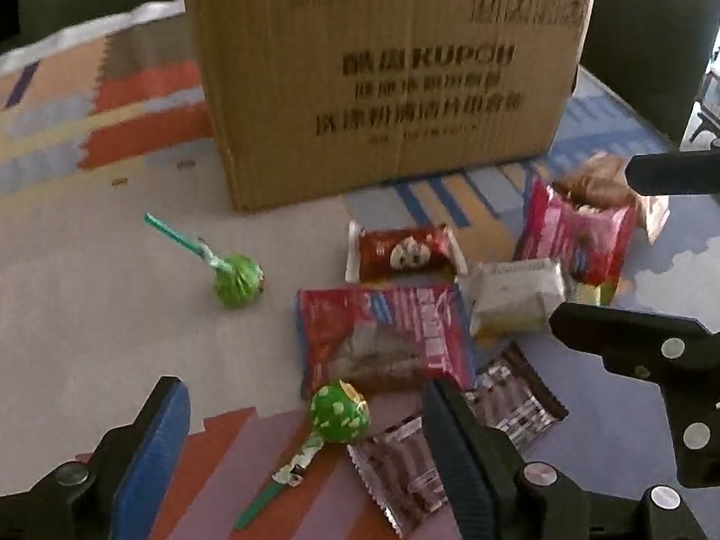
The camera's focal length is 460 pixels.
Prompt: width of the green round-wrapped snack at (337, 405)? I need it in inches.
Response: ~0.9 inches.

Prompt: Depth of the green round-wrapped snack at (337, 405) from the viewer? I need it in inches.
Response: ~6.8 inches.

